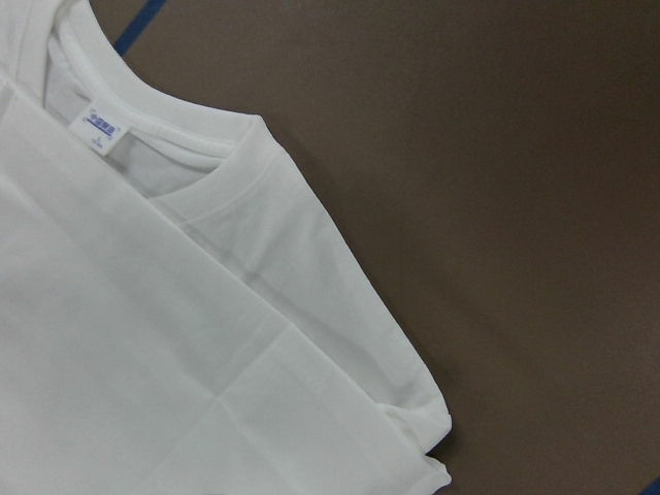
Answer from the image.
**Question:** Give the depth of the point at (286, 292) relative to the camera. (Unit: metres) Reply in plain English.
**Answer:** It's 0.276 m away.

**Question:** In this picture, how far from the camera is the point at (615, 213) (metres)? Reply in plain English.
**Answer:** The camera is 0.245 m from the point at (615, 213).

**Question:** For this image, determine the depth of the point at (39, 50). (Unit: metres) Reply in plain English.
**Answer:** Roughly 0.302 m.

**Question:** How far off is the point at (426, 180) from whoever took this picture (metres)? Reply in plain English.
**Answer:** The depth is 0.262 m.

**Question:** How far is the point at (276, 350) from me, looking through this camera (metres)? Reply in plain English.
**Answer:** About 0.276 m from the camera.

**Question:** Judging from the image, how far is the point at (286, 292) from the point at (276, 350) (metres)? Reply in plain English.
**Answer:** Just about 0.034 m.

